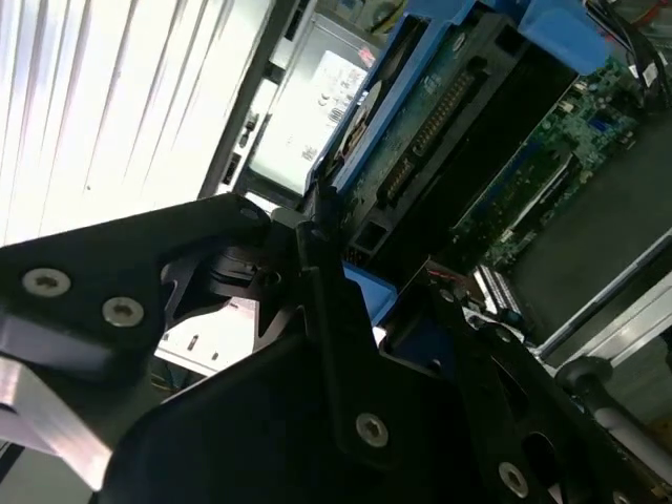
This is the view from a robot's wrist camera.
whats closer to the camera the spot at pixel (342, 277) or the spot at pixel (143, 210)
Tell me briefly. Answer: The closer one is the spot at pixel (342, 277).
Depth reading at the spot at pixel (329, 320)? Tell me briefly. Answer: About 3.2 inches from the camera.
The spot at pixel (383, 330) — depth? Tell me briefly. Answer: Looks like 5.0 inches.
Distance from camera: which is greater, the spot at pixel (201, 422) or the spot at pixel (309, 320)? Tell me briefly. Answer: That's the spot at pixel (309, 320).
Please report the distance between the lens and the spot at pixel (601, 214). Tell me briefly. Answer: It's roughly 16.1 inches from the lens.
how far is it the spot at pixel (329, 320) to the spot at pixel (143, 210)
Tell me briefly. Answer: Approximately 19.9 inches.
Next, the distance between the spot at pixel (342, 277) and the spot at pixel (309, 320). Tell me briefly. Answer: Approximately 0.6 inches.
The spot at pixel (601, 214) is how far from the spot at pixel (383, 330)? Tell me briefly. Answer: About 15.0 inches, straight-line.
